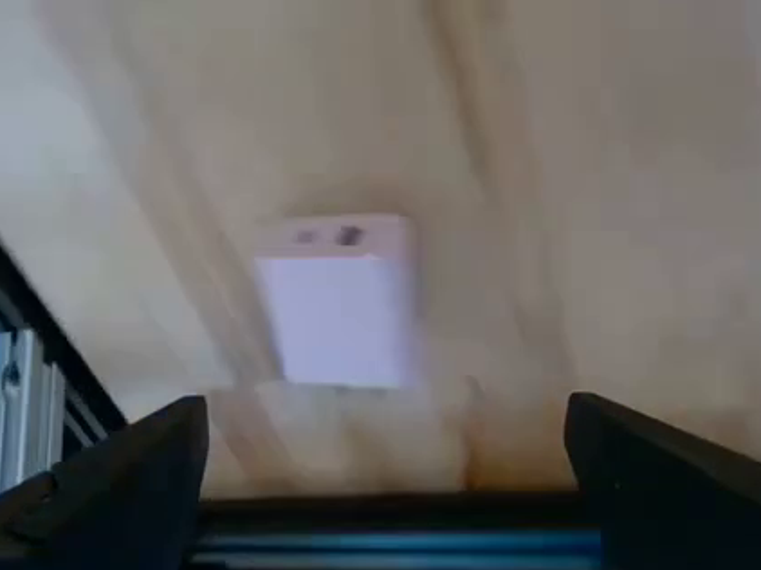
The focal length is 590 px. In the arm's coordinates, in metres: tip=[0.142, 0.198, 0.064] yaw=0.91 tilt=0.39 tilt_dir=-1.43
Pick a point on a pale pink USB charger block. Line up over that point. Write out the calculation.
Pale pink USB charger block: at (334, 260)
Going straight down, the gripper lands at: (449, 230)
Offset right in the image ≈ -0.027 m
Offset up in the image ≈ -0.001 m
Image right, in the arm's axes = (cos(yaw), sin(yaw)) = (cos(0.91), sin(0.91)) = (0.614, 0.790)
Image up, in the arm's axes = (-sin(yaw), cos(yaw)) = (-0.790, 0.614)
Move = offset right · image right + offset up · image up = -0.027 · (0.614, 0.790) + (-0.001) · (-0.790, 0.614) = (-0.016, -0.022) m
New position = tip + move = (0.142, 0.198) + (-0.016, -0.022) = (0.126, 0.176) m
Length of the move = √((-0.016)² + (-0.022)²) = 0.027 m
Already lined up (within 0.02 m)? 0.027 ≥ 0.02, so no
